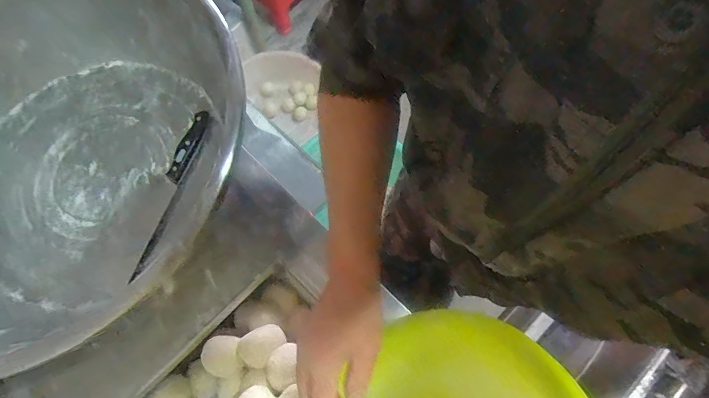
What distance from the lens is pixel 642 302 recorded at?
25.3 cm

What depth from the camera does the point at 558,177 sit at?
0.205 metres

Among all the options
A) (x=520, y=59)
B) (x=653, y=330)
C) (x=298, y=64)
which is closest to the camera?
(x=520, y=59)

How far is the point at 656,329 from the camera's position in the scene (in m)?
0.246

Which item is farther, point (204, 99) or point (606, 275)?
point (204, 99)

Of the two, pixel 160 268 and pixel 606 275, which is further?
pixel 160 268

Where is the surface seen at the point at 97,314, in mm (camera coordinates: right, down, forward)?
(-346, 156, 499)

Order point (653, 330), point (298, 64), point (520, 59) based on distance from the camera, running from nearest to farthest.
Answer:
point (520, 59) < point (653, 330) < point (298, 64)

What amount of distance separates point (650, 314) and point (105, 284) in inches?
24.68

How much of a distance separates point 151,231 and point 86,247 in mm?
106

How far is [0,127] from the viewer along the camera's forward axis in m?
0.598

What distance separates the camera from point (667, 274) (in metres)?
0.239

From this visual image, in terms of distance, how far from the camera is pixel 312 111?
1.643 m

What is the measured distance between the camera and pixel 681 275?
0.763 ft

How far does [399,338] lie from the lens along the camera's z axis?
0.460m

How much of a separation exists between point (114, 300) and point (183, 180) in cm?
19.2

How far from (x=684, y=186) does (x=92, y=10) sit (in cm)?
68.8

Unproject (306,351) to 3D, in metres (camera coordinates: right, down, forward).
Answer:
(-0.063, 0.200, 0.483)

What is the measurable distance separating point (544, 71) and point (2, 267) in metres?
0.727

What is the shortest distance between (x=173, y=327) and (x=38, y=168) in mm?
349

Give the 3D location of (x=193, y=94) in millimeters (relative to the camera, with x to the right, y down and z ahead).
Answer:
(-263, -171, 607)

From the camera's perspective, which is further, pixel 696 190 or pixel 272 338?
pixel 272 338

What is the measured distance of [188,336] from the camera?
530mm
